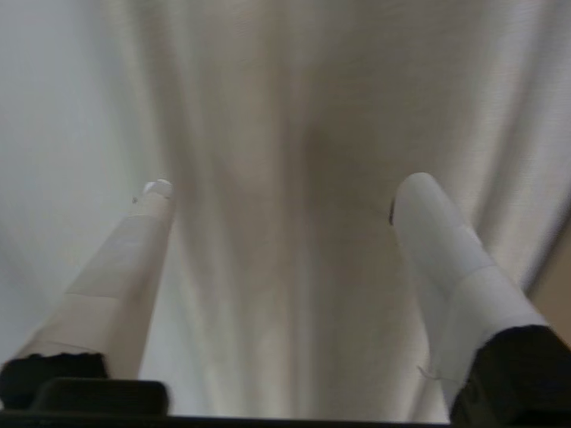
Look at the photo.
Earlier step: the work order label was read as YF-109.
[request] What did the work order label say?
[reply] The work order label said YF-109.
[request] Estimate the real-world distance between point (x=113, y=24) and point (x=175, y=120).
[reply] 4.5 cm.
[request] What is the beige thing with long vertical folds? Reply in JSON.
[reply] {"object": "curtain"}
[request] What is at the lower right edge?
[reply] It is a gripper finger wrapped in white material, with a black base.
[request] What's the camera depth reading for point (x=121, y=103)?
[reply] 16.7 cm.
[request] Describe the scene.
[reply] Two gripper fingers wrapped in white material point forward from black bases at the bottom of the view. Behind them is blurry, pale beige fabric hanging in folds, with a plain light surface on the left. Nothing is held between the fingers.
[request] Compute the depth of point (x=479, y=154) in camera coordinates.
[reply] 18.2 cm.
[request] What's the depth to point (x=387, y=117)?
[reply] 17.2 cm.
